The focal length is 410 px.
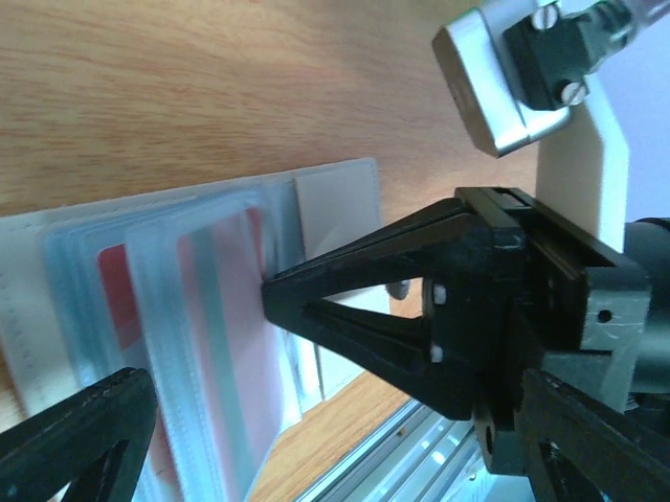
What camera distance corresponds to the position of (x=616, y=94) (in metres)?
0.58

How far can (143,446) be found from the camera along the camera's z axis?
9.0cm

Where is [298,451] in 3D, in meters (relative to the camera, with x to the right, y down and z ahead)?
(-0.015, 0.093, 0.186)

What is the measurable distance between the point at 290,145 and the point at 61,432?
127mm

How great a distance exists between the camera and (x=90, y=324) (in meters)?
0.11

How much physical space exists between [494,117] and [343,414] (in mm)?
165

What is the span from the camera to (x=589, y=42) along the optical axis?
9.5 centimetres

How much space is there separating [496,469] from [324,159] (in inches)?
5.20

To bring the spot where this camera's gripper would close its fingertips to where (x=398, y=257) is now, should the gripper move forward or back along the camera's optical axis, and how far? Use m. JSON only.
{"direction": "forward", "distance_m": 0.027}

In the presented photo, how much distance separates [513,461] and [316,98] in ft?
0.49

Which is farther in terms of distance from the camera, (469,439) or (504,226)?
(469,439)

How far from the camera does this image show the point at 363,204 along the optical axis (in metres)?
0.20

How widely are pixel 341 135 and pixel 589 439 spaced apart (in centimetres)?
15.4

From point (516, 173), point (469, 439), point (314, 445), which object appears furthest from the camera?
point (516, 173)

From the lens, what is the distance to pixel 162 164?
0.13 metres

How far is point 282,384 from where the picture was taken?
166 mm

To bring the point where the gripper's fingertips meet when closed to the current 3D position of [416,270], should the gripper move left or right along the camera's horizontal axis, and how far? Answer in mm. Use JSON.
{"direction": "right", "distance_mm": 24}

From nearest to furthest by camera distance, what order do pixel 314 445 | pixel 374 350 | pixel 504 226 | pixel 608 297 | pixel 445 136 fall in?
pixel 608 297 → pixel 504 226 → pixel 374 350 → pixel 314 445 → pixel 445 136

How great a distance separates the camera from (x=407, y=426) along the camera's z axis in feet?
0.88

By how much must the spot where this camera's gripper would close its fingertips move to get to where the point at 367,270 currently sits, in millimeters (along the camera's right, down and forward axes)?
(11, -27, 33)

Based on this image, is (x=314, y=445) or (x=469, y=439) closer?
(x=314, y=445)

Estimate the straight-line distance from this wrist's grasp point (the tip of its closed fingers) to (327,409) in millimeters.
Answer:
114

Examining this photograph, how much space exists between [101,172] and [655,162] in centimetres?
69.0

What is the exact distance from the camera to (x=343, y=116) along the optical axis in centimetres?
19.1

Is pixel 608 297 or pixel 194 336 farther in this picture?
pixel 194 336

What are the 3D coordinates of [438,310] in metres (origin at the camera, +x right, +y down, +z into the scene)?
(0.031, 0.018, 0.120)

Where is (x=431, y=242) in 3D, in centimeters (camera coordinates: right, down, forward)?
(2.9, -0.2, 11.7)
